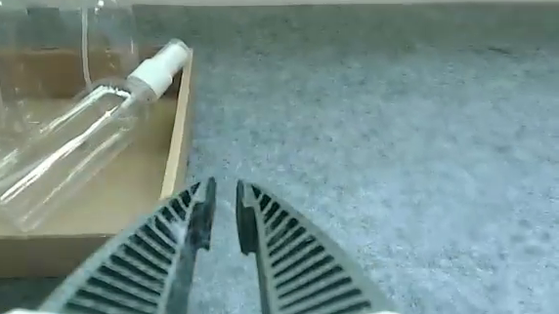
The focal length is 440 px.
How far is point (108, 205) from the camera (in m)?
0.248
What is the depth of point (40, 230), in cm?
23.5
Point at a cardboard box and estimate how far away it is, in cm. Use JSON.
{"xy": [143, 176], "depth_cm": 26.4}
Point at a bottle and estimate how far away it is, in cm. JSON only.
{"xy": [73, 147], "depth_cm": 28.3}
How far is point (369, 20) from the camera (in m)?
0.431
